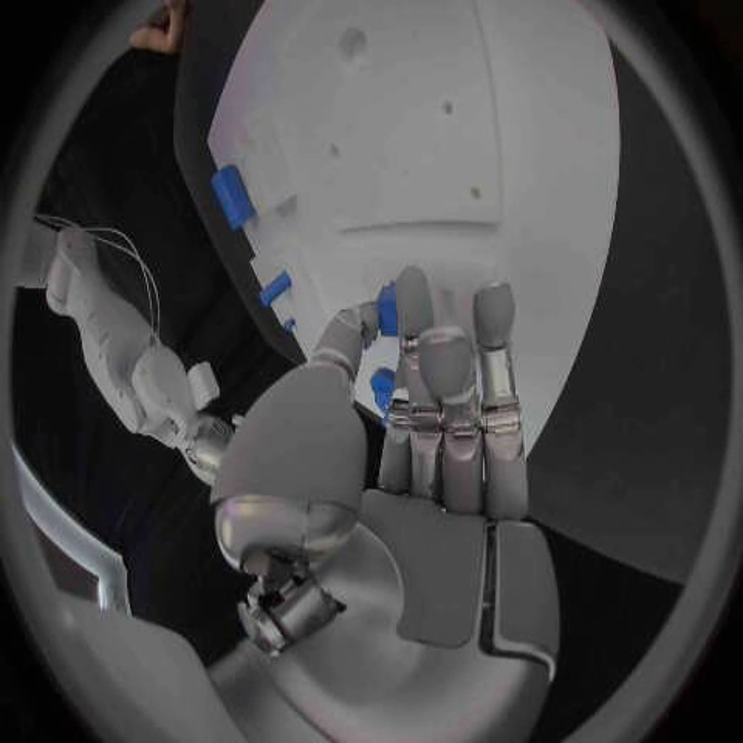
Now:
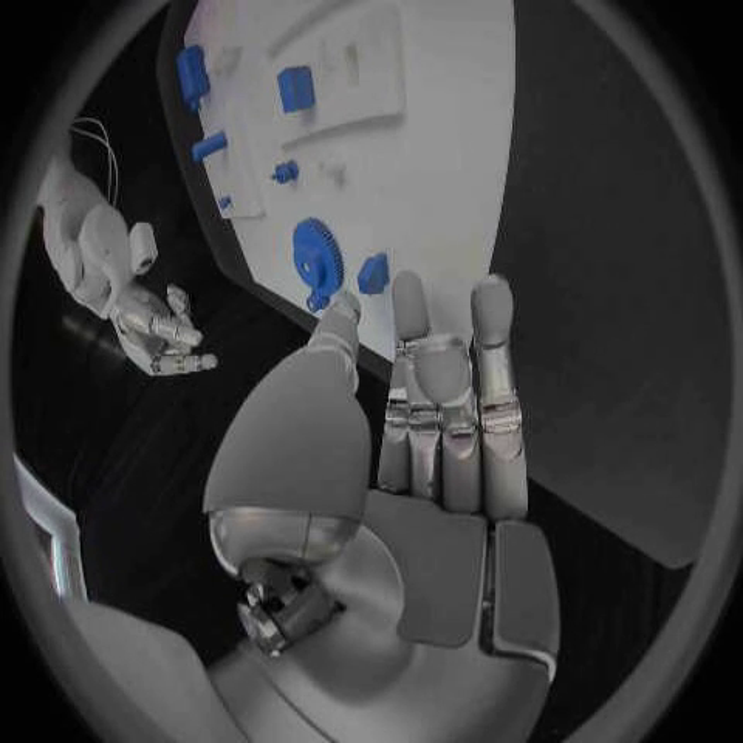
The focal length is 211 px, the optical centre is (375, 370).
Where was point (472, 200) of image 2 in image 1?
[533, 402]
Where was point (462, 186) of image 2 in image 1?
[527, 394]
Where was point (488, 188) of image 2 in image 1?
[546, 399]
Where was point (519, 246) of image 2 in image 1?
[562, 426]
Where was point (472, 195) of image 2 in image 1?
[534, 401]
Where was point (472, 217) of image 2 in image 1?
[532, 411]
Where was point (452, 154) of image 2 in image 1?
[524, 376]
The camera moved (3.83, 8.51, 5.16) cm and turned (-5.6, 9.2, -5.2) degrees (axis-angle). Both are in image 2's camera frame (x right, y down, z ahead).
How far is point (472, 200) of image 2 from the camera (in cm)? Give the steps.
Same point in image 1: (533, 402)
Lens distortion: too large to triangulate
Depth ≈ 8.9 cm
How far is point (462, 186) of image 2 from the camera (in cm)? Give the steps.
Same point in image 1: (527, 394)
Lens distortion: too large to triangulate
Depth ≈ 8.7 cm
